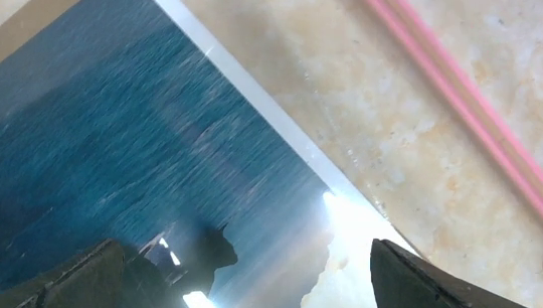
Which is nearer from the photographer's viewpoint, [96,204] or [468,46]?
[96,204]

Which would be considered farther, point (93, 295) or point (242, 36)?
point (242, 36)

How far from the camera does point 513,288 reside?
0.39 m

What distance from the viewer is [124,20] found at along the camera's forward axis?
1.081ft

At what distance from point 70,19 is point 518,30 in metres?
0.41

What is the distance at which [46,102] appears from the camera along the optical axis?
304 mm

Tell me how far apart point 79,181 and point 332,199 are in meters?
0.19

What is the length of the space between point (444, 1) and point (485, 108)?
10.6cm

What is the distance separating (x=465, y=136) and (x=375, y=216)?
0.391 feet

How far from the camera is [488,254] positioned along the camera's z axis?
39.3cm

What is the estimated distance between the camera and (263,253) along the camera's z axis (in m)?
0.33

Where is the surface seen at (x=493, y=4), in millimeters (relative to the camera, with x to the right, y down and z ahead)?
(211, -142, 440)

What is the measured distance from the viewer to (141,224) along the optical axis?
308mm

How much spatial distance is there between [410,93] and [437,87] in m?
0.03

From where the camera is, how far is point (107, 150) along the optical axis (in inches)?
12.22

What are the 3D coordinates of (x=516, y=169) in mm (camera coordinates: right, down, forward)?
(227, 15, 417)

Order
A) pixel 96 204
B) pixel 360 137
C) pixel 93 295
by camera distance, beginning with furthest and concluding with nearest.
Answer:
pixel 360 137
pixel 96 204
pixel 93 295

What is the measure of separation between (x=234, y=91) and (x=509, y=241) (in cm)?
28.2

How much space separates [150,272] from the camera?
0.999 feet

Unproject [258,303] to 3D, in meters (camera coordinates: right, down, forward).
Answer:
(-0.010, 0.114, 0.324)

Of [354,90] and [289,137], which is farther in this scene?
[354,90]

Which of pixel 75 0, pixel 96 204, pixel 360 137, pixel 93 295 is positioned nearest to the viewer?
pixel 93 295

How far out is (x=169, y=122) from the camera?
0.33 metres
